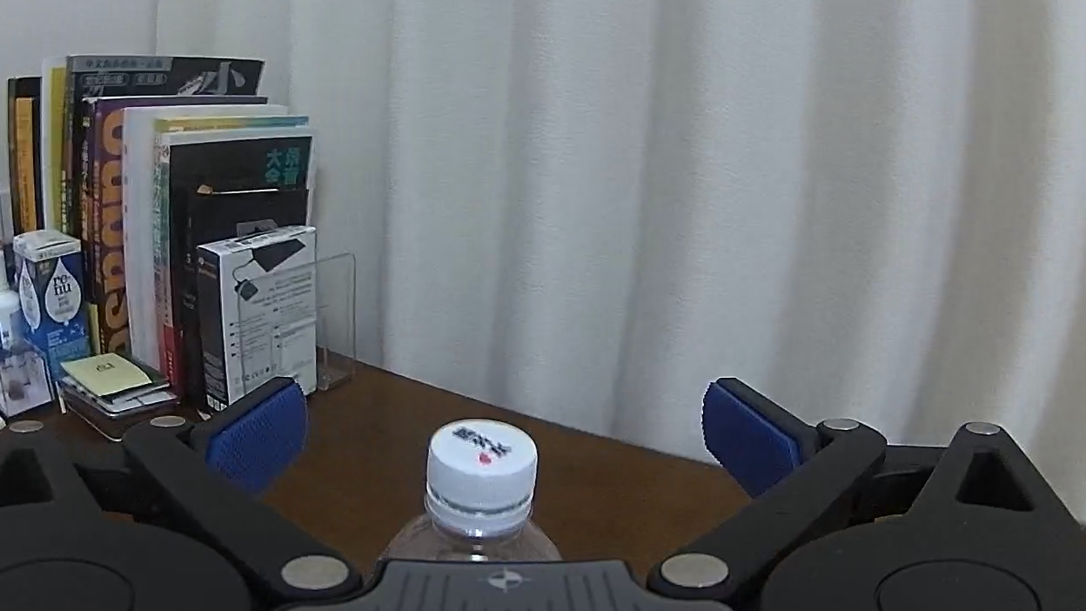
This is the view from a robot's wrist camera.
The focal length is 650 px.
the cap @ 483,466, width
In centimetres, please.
2.8 centimetres
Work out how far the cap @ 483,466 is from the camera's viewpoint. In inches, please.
6.3 inches
